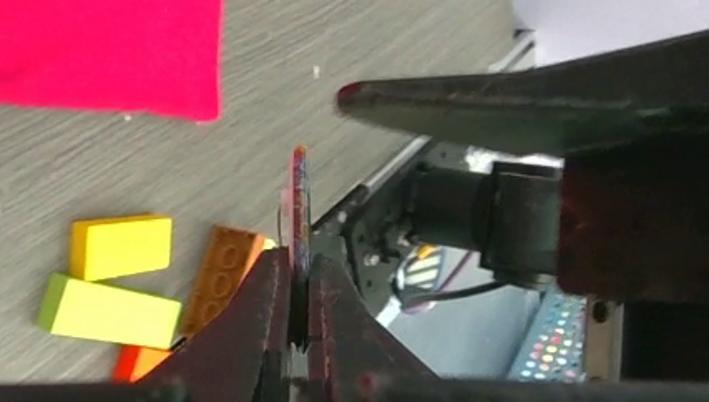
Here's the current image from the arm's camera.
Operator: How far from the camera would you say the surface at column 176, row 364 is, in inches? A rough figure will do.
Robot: 3 in from the camera.
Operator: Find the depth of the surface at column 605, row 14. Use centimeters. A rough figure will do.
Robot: I'd estimate 74 cm.
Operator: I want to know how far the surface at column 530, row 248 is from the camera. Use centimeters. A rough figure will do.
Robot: Around 51 cm.
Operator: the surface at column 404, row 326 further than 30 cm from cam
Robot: Yep.
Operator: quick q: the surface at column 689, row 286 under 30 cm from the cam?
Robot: Yep.
